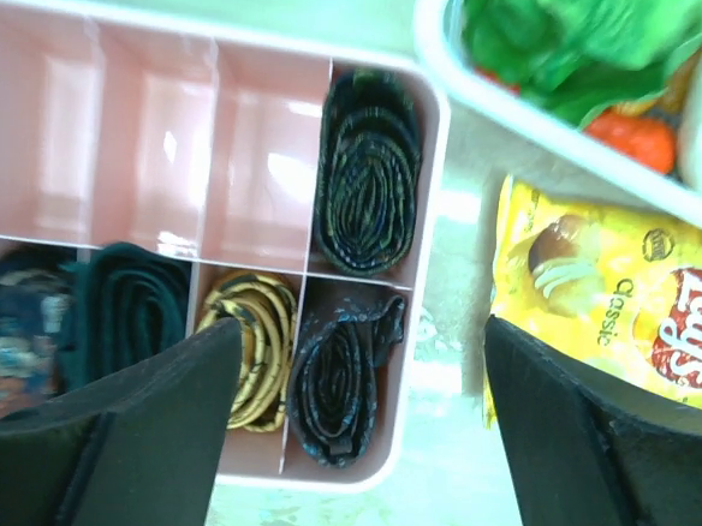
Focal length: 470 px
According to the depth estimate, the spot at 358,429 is 10.6 inches from the camera.
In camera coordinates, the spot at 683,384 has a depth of 12.9 inches.
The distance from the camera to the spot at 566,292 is 13.1 inches.
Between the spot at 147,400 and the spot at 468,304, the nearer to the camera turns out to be the spot at 147,400.
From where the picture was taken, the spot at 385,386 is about 10.8 inches away.
